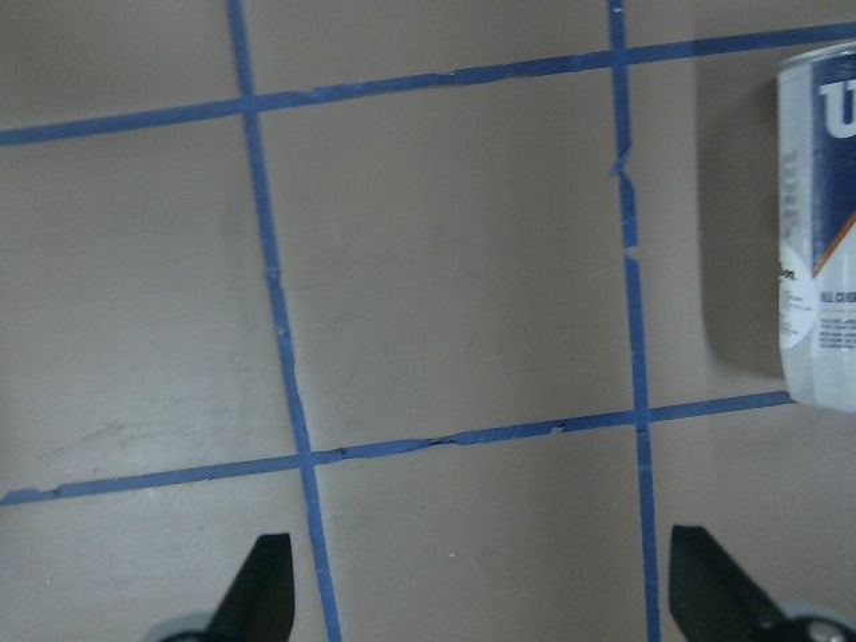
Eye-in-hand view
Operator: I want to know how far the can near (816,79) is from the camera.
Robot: 344 mm
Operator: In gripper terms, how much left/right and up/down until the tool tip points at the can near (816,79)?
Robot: right 203 mm and up 176 mm
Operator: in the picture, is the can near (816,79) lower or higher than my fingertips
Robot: higher
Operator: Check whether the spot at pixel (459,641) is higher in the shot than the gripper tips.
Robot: no
